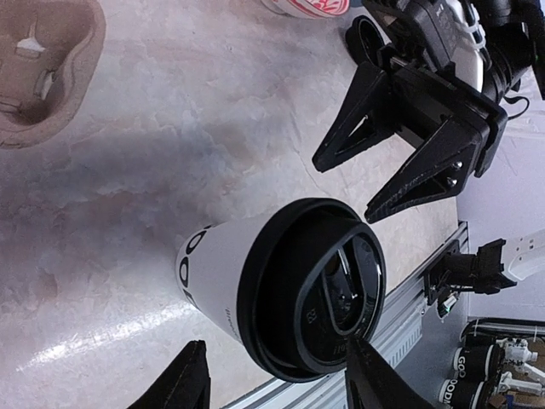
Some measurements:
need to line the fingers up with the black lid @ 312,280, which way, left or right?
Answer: right
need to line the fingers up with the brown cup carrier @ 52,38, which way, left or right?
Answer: left
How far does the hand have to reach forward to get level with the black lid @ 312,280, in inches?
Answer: about 0.8 inches
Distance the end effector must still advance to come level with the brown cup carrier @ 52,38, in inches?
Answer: about 4.3 inches
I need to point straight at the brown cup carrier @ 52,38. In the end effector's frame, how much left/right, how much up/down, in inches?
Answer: left: 5.7 inches, up: 4.9 inches
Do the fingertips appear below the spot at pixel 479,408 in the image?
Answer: no
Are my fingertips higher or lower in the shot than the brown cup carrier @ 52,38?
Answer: lower
